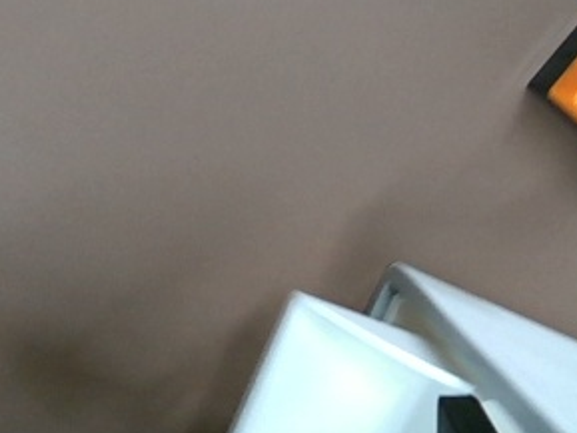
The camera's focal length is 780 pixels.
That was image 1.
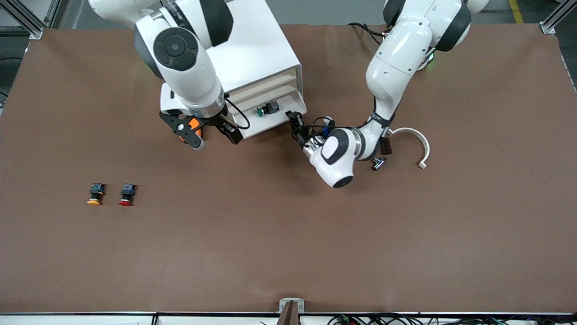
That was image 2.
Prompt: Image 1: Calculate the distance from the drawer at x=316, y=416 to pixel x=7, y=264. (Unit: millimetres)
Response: 207

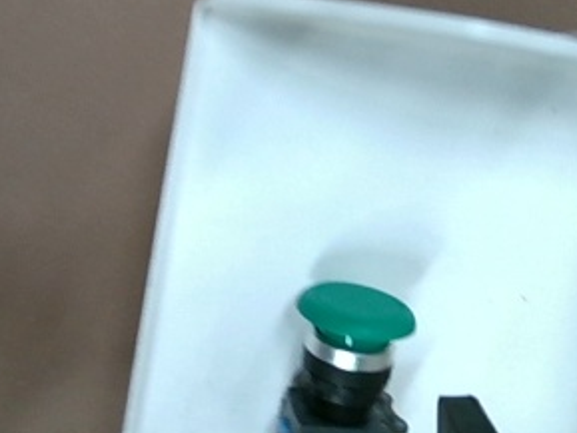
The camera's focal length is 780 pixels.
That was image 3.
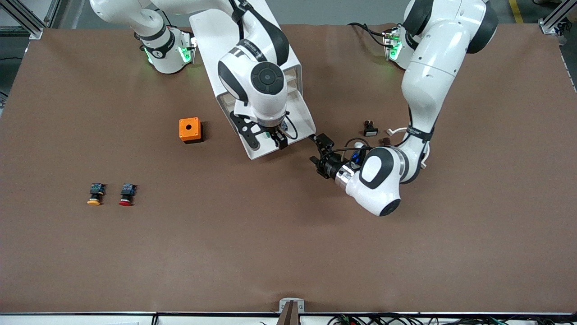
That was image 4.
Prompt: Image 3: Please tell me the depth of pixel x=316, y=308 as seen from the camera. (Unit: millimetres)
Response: 254

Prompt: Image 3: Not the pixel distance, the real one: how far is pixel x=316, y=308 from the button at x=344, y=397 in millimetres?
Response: 29

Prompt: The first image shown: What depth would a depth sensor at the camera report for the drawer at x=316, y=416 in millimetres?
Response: 433

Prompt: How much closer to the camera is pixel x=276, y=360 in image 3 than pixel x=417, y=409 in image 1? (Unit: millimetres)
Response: 160

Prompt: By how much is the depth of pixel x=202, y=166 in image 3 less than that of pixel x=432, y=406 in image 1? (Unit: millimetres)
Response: 180

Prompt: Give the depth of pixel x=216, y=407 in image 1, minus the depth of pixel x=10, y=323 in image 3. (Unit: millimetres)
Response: 175

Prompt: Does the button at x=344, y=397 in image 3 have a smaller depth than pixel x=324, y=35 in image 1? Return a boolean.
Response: True

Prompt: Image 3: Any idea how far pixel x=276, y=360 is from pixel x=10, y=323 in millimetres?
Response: 135

